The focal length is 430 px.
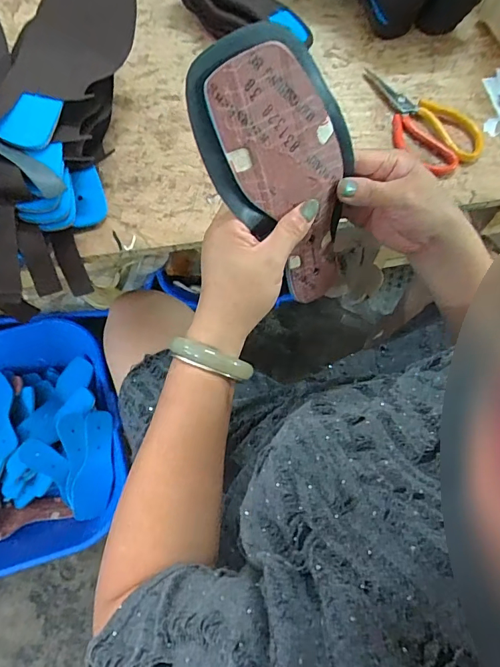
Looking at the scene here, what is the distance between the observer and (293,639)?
0.154 m

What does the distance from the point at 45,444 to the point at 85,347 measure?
252mm

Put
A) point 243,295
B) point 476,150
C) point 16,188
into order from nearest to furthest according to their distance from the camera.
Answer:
point 243,295 < point 16,188 < point 476,150

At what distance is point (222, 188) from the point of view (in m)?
0.310

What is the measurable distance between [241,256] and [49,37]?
38.4 centimetres

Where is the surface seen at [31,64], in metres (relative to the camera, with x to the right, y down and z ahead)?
(-0.241, -0.298, 0.478)

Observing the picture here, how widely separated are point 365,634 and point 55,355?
1.071 meters

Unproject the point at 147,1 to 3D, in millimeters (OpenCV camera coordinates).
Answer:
(-152, -490, 638)

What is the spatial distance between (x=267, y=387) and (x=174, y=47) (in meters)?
0.500

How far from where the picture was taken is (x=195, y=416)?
0.321m

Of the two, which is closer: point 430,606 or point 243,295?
point 430,606

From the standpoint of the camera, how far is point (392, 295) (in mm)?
1231

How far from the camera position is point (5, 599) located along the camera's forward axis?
95.8cm

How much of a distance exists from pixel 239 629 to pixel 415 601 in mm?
73

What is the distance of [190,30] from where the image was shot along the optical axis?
24.32 inches

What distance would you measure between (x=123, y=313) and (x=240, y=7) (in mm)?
446

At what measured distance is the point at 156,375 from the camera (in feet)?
1.864

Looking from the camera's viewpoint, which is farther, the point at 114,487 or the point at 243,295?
the point at 114,487

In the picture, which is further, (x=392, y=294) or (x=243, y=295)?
(x=392, y=294)

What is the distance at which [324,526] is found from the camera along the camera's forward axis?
8.01 inches

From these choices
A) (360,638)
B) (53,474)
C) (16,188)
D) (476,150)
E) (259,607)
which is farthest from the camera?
(53,474)

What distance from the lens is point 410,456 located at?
24.0cm

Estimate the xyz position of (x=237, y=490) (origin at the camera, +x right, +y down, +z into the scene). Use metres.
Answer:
(-0.012, 0.147, 0.405)
